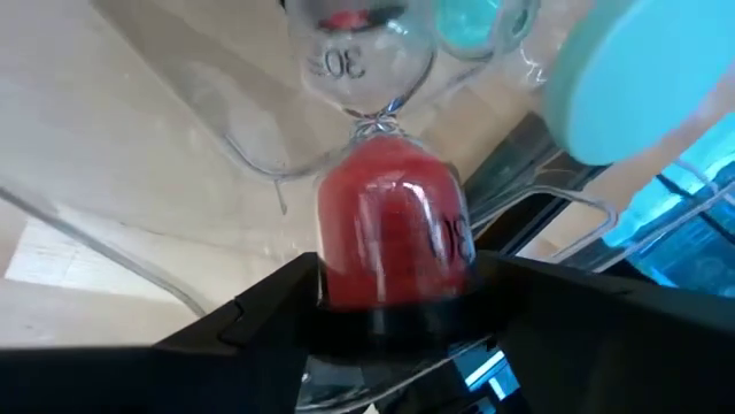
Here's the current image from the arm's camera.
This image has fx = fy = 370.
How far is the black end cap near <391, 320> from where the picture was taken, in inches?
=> 3.1 inches.
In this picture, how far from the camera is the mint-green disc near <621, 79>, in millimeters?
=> 80 millimeters.
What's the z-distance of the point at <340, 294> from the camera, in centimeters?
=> 8.5 centimeters.
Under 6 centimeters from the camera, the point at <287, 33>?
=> Nope.
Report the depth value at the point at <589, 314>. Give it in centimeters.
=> 6.2 centimeters.
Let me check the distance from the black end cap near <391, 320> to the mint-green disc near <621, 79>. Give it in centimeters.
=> 7.2 centimeters.
